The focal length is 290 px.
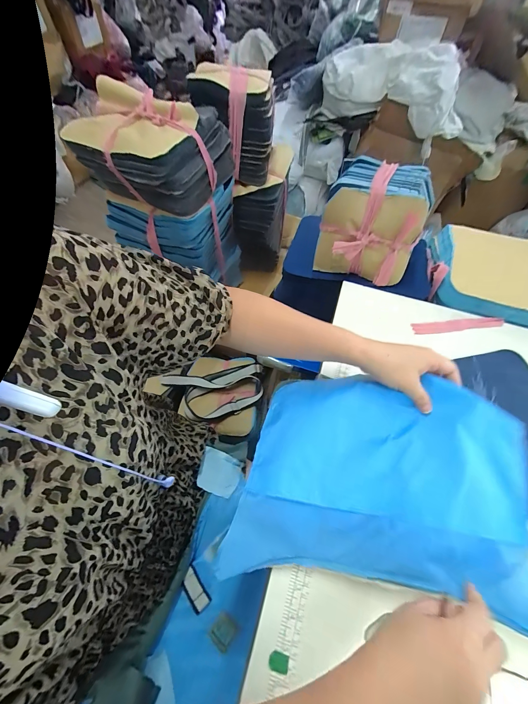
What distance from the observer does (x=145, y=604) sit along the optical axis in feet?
1.26

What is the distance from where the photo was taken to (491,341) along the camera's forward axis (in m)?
0.55

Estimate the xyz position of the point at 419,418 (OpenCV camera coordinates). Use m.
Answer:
(0.200, 0.086, 0.375)

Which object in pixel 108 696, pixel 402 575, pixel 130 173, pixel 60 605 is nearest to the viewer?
pixel 60 605

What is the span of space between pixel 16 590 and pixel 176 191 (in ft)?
1.95

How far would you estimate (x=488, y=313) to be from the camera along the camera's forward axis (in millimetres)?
552

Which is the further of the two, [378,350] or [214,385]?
[214,385]

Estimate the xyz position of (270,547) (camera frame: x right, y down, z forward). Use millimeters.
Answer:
(7, 217, 323)

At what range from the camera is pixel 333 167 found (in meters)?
1.73

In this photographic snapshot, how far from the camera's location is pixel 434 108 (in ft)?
3.96

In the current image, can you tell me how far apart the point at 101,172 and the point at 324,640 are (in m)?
0.83

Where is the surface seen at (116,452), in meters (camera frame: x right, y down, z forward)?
(-0.133, 0.091, 0.264)

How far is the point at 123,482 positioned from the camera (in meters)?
0.27

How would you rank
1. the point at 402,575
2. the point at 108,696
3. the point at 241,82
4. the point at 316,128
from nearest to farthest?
1. the point at 402,575
2. the point at 108,696
3. the point at 241,82
4. the point at 316,128

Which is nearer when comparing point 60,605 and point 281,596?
point 60,605

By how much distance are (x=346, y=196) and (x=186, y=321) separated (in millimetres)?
382

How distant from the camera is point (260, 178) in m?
0.78

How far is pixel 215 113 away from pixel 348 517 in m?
0.73

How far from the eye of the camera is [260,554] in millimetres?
319

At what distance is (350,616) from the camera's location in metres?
0.31

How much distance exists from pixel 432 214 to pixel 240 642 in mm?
2399

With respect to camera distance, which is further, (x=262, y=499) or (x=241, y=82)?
(x=241, y=82)

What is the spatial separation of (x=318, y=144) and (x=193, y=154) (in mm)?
1446
